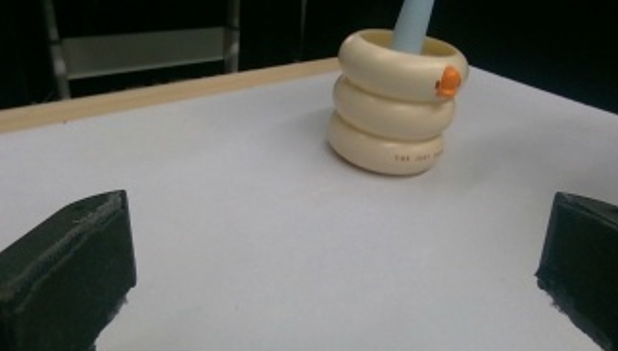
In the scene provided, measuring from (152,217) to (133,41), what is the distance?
164.7 cm

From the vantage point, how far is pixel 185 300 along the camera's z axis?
21.5cm

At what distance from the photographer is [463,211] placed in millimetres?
323

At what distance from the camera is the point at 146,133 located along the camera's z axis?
14.22 inches

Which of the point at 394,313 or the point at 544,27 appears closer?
the point at 394,313

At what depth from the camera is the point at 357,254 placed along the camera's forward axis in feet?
0.867

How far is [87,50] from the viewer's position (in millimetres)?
1573

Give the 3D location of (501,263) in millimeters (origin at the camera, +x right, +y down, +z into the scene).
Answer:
(127, 58, 276)

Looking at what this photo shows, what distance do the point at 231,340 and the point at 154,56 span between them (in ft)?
5.884

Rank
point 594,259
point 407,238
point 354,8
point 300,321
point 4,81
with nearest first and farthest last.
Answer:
point 594,259, point 300,321, point 407,238, point 4,81, point 354,8

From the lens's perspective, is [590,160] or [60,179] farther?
[590,160]

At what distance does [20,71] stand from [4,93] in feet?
0.268

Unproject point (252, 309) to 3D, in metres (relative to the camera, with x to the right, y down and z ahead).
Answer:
(-0.030, 0.070, 0.215)

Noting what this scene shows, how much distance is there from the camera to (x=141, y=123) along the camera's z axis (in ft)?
1.225

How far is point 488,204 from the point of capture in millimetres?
337

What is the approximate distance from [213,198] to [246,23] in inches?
73.00

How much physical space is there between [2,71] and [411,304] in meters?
1.376

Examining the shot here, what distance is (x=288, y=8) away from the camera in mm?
2075

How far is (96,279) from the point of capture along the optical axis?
0.071 metres

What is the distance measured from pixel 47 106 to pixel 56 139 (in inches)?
4.79

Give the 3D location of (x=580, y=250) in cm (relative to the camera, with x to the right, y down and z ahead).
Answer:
(4.8, 1.3, 7.4)

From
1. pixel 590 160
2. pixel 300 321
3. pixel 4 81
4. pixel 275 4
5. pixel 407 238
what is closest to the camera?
pixel 300 321

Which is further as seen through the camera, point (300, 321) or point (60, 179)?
point (60, 179)
